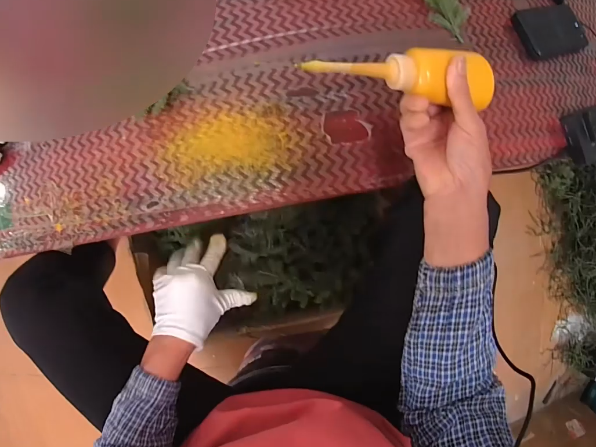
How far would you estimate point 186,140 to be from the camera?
15.64 inches

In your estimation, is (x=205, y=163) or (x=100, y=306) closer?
(x=205, y=163)

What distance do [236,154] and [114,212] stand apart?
6.57 inches

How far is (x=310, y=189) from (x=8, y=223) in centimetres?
43.4

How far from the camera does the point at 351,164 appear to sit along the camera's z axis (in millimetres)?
404

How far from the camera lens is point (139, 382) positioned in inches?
13.09

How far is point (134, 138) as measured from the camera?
1.294ft

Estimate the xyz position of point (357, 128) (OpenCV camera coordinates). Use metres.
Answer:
(0.072, -0.108, 0.401)

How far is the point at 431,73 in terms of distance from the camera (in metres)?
0.260

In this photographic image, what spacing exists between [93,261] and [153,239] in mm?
189

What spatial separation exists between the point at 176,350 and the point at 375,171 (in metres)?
0.301

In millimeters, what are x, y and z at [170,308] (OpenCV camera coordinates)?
(-144, 98, 381)

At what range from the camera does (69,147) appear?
392 mm

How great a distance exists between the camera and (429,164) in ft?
0.911

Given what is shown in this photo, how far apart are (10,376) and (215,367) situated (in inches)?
29.20

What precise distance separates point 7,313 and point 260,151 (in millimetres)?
379

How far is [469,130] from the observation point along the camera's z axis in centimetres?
25.4

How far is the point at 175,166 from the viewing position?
1.304 feet

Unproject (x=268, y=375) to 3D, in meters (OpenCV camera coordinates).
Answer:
(-0.041, 0.254, 0.559)
